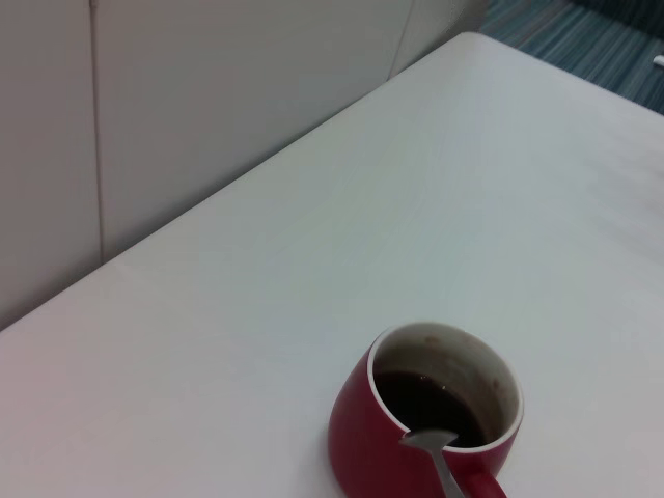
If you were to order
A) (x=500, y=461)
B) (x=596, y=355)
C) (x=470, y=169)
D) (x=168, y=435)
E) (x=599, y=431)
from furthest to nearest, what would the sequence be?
1. (x=470, y=169)
2. (x=596, y=355)
3. (x=599, y=431)
4. (x=168, y=435)
5. (x=500, y=461)

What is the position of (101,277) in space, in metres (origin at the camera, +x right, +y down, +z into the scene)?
(-0.150, 0.017, 0.426)

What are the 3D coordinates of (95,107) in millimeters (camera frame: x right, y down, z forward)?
(-128, -81, 356)

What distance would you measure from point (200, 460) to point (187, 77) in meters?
0.236

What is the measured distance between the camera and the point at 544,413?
420mm

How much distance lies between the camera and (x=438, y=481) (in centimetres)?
29.5

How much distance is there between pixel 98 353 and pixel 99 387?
24 mm

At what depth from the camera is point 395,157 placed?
0.600 metres

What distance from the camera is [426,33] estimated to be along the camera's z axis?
2.392 feet

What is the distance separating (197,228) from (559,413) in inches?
11.26

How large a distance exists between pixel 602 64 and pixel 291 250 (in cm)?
241.9

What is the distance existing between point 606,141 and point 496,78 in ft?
0.486

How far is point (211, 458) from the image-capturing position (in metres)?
0.354

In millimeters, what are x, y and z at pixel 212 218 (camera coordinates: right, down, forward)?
(-87, -26, 488)

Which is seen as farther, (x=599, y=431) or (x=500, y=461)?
(x=599, y=431)

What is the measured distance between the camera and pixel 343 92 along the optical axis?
2.043 feet

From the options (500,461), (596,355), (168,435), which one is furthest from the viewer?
(596,355)

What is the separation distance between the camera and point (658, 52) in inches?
107.31

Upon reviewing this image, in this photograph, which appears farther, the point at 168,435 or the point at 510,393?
the point at 168,435

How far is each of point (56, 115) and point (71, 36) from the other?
0.044m

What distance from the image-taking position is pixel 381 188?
1.839 ft

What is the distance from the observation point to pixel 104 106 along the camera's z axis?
36.0 centimetres

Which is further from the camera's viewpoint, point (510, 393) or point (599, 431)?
point (599, 431)
